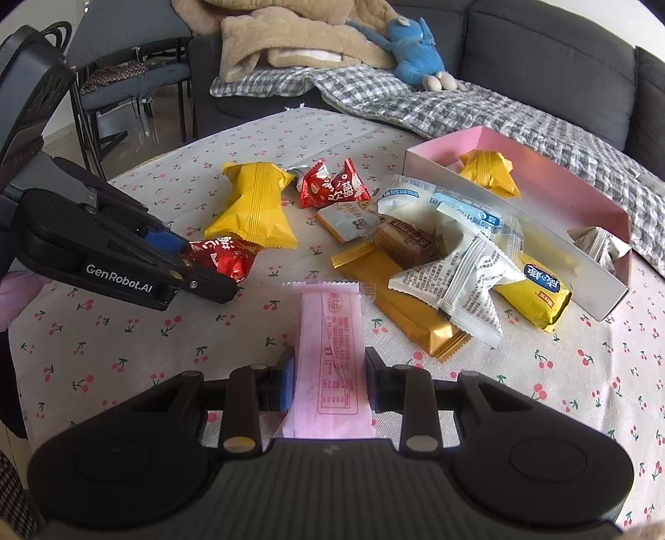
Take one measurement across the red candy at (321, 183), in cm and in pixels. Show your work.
True size ≈ 5.6 cm
Edges: (301, 187), (358, 177)
Size in the image = √((358 − 301)² + (187 − 177)²) = 58 px
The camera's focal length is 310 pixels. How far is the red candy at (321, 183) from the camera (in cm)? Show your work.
Distance from the camera = focal length × true size ÷ size in the image = 310 × 5.6 ÷ 58 = 29.9 cm
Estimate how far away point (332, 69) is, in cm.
56.4
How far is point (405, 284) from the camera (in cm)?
18.8
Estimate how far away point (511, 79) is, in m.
0.632
